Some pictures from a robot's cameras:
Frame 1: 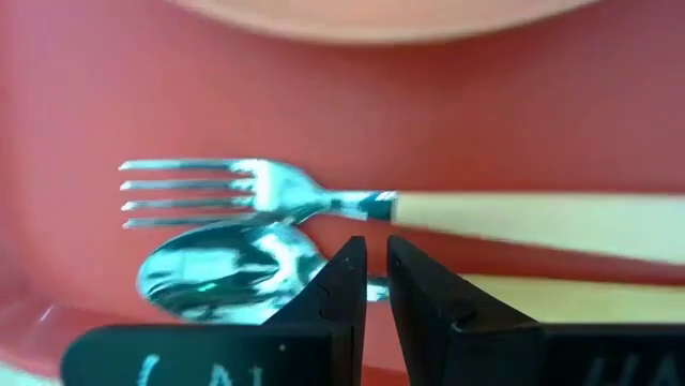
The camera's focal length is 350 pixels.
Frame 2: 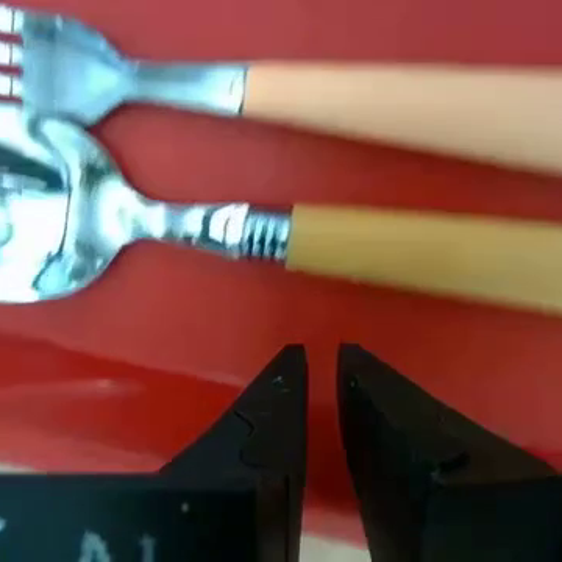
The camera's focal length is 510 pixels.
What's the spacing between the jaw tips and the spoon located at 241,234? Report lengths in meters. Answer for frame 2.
0.036m

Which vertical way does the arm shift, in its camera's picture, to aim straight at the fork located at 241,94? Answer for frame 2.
Up

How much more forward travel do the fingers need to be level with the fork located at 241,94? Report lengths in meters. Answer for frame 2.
0.020m

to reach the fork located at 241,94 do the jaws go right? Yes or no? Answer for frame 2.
No

